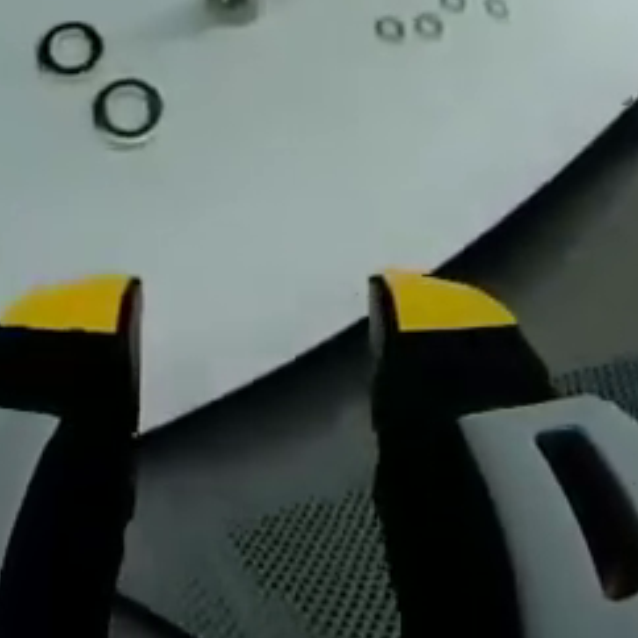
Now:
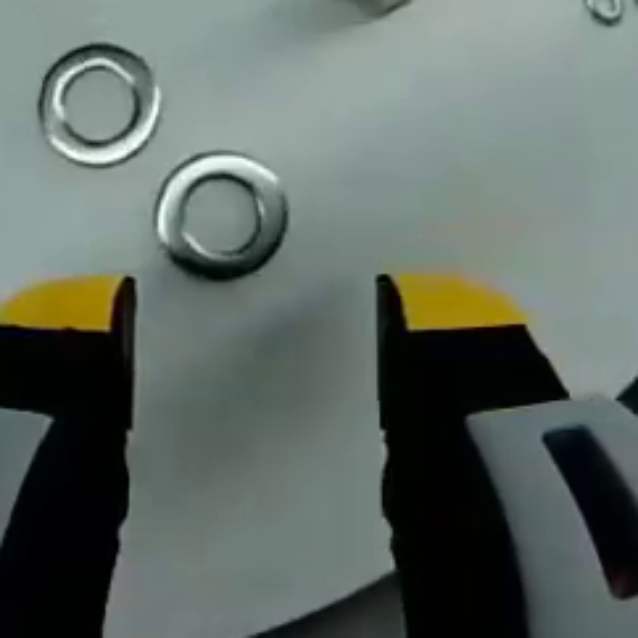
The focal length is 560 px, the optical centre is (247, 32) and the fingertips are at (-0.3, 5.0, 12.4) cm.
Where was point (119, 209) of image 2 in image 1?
[77, 103]
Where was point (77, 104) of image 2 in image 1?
[61, 49]
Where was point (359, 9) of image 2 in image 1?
[222, 17]
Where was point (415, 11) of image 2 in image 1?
[256, 22]
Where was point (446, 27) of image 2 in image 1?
[275, 32]
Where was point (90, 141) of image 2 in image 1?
[65, 68]
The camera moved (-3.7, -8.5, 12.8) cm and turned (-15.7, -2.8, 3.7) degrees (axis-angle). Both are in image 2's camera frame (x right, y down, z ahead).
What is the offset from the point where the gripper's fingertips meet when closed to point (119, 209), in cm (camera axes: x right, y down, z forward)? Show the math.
Same point in image 1: (77, 103)
Lens distortion: small
Without the rotation = (77, 103) rotated by (15.7, 2.8, -3.7) degrees = (106, -41)
Disparity in y = -41 - 209 = -250 px
Pixels from centre = -41 - 32 = -73 px
Depth = (focal length × move down - pixels from centre × move ahead) / disparity = (560 × (-8.5) - (-73) × 12.8) / (-250) = (-4760 - (-934.4)) / (-250) = -3825.6 / (-250) = 15.3 cm
Right of the camera ≈ -3.7 cm
Down from the camera ≈ 5.1 cm
Offset = (right, down, depth) - fingertips = (-3.7, 5.1, 15.3) - (-0.3, 5.0, 12.4) = (-3.4, 0.1, 2.9) cm
Between the fingers? no
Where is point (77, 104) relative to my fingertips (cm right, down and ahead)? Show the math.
Same point in image 1: (61, 49)
Lens distortion: small
Without the rotation = (61, 49) rotated by (15.7, 2.8, -3.7) degrees = (83, -95)
Disparity in y = -95 - 104 = -199 px
Pixels from centre = -95 - 32 = -127 px
Depth = (focal length × move down - pixels from centre × move ahead) / disparity = (560 × (-8.5) - (-127) × 12.8) / (-199) = (-4760 - (-1625.6)) / (-199) = -3134.4 / (-199) = 15.8 cm
Right of the camera ≈ -4.9 cm
Down from the camera ≈ 2.1 cm
Offset = (right, down, depth) - fingertips = (-4.9, 2.1, 15.8) - (-0.3, 5.0, 12.4) = (-4.6, -2.9, 3.4) cm
Between the fingers? no
